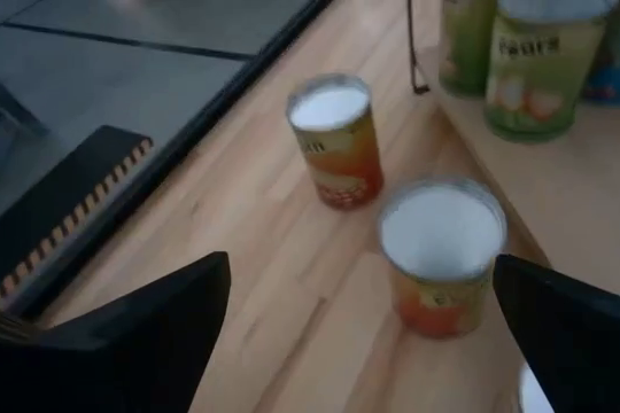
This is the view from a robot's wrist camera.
Input: Determine whether the orange label is within 300 millimetres of the end-effector fingertips. Answer in JSON.
Output: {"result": true}
